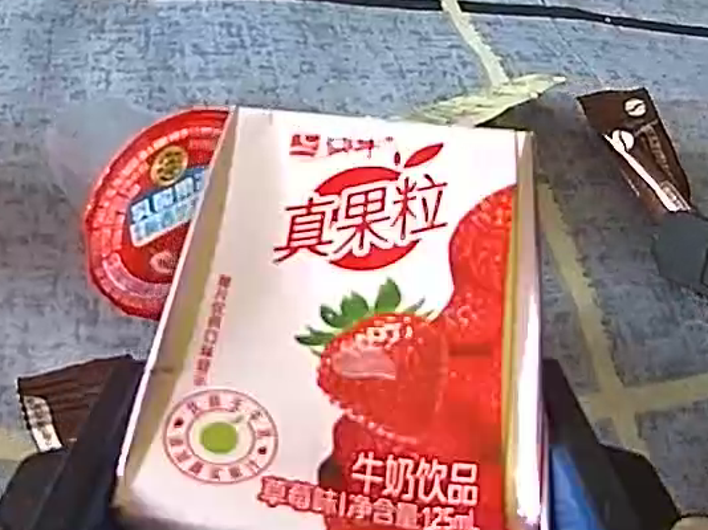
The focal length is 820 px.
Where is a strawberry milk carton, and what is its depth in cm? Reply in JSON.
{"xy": [338, 414], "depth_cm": 9.9}
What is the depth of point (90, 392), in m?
0.160
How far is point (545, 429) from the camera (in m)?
0.098
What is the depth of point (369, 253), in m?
0.114
